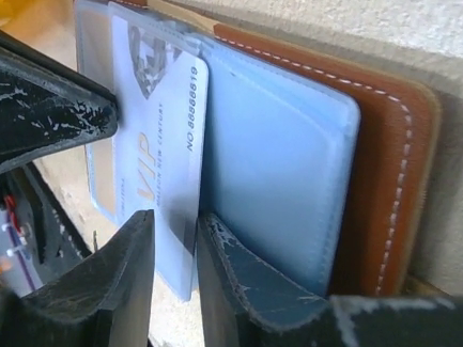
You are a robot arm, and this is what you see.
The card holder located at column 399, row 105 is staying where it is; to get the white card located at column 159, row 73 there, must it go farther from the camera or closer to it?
closer

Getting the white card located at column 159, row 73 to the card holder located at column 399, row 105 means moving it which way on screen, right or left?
right

